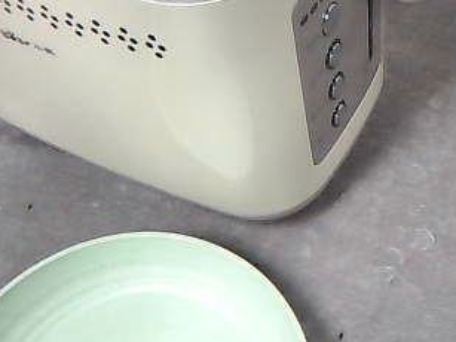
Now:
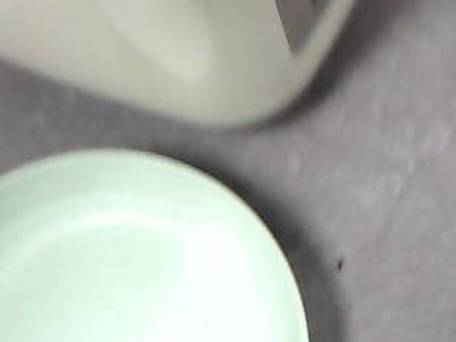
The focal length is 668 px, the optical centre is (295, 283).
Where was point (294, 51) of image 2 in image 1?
[315, 161]
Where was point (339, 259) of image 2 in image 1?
[340, 331]
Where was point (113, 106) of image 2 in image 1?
[157, 198]
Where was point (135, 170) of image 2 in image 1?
[176, 248]
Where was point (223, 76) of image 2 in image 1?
[258, 178]
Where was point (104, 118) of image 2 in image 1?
[149, 207]
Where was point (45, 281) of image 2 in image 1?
[89, 337]
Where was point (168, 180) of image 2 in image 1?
[203, 258]
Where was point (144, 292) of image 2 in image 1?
out of view
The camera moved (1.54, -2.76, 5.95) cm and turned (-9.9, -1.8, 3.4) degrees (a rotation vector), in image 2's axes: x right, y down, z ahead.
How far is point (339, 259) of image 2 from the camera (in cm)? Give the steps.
Same point in image 1: (340, 331)
Lens distortion: small
Without the rotation = (340, 331) rotated by (9.9, 1.8, -3.4) degrees = (361, 212)
Shift in y = 212 - 259 = -47 px
Pixels from centre = 212 - 283 = -71 px
Depth = (focal length · move down - pixels from centre · move ahead) / shift = (668 · (-2.76) - (-71) · 5.95) / (-47) = (-1843.68 - (-422.45)) / (-47) = -1421.23 / (-47) = 30.2 cm
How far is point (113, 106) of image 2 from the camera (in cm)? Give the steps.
Same point in image 1: (157, 198)
Lens distortion: small
Without the rotation = (157, 198) rotated by (9.9, 1.8, -3.4) degrees = (166, 86)
Shift in x = 166 - 113 = 53 px
Pixels from centre = 166 - 295 = -129 px
Depth = (focal length · move right - pixels from centre · move ahead) / shift = (668 · 1.54 - (-129) · 5.95) / 53 = (1028.72 - (-767.55)) / 53 = 1796.27 / 53 = 33.9 cm
